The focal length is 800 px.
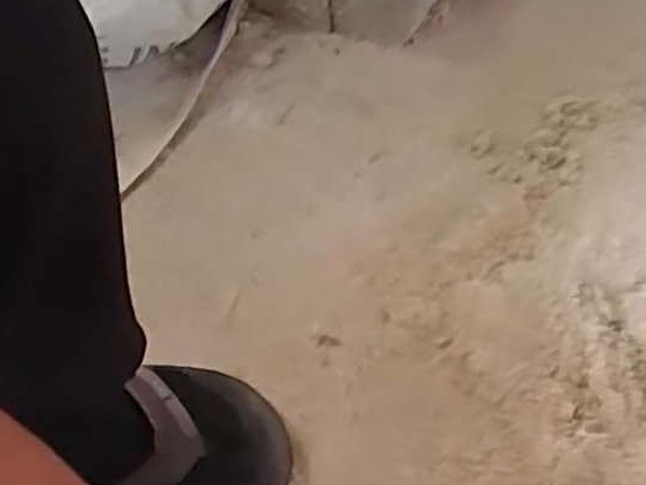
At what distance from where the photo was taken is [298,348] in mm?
681

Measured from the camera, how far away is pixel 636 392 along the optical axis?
25.75 inches

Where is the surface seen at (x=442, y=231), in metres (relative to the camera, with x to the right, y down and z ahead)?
(0.110, -0.011, 0.747)

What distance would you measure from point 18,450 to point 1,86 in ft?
0.442

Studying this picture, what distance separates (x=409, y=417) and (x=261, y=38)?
1.456 feet

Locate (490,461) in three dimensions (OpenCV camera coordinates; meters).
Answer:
(0.130, 0.169, 0.646)

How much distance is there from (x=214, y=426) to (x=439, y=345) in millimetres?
202

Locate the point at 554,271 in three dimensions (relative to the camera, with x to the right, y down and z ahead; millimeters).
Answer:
(203, 24, 714)

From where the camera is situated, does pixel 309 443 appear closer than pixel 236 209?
Yes

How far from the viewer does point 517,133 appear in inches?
32.29

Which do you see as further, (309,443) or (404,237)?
(404,237)

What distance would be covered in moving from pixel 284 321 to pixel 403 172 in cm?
19.9

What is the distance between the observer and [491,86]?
82.8 cm

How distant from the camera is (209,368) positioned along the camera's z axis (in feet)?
2.202

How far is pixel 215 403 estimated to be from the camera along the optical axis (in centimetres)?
62.6

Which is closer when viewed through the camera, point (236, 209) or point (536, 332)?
point (536, 332)

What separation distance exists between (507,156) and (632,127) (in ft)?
0.416

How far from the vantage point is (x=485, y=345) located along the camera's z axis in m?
0.687

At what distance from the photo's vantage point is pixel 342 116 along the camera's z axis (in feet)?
2.581

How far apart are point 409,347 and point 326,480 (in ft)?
0.424

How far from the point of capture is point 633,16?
971mm
